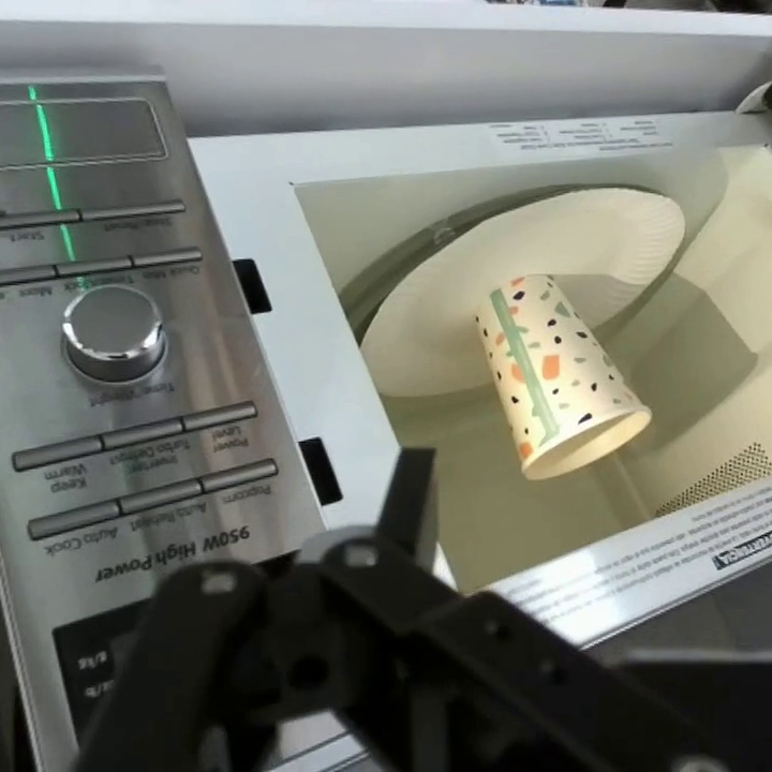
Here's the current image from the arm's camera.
Ignoring the half of the frame that the paper cup is in, which half remains to look at, left or right?
left

Which side of the image, right or left, is farther from the paper cup?
left

